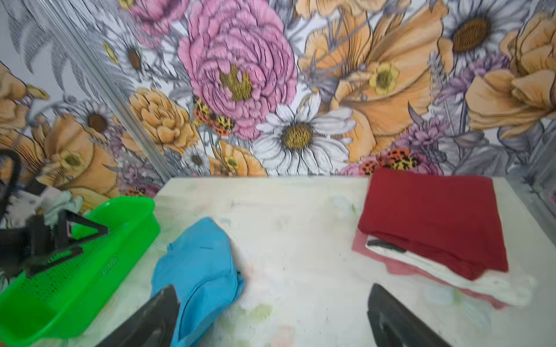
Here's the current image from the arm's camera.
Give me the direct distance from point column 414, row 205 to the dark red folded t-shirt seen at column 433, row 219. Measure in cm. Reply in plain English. The vector from point column 414, row 205 to the dark red folded t-shirt seen at column 433, row 219 has a length of 4 centimeters.
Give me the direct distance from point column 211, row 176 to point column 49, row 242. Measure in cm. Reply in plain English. The vector from point column 211, row 176 to point column 49, row 242 has a length of 52 centimeters.
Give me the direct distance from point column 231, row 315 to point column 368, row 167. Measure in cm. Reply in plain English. The vector from point column 231, row 315 to point column 368, row 167 has a length of 52 centimeters.
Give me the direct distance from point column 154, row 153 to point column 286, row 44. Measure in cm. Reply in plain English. The vector from point column 154, row 153 to point column 286, row 44 has a length of 69 centimeters.
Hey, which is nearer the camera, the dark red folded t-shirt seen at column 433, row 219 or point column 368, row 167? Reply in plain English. Out of the dark red folded t-shirt seen at column 433, row 219 and point column 368, row 167, closest to the camera is the dark red folded t-shirt seen at column 433, row 219.
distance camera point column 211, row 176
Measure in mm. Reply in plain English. The estimated depth of point column 211, row 176 from the camera is 798 millimeters.
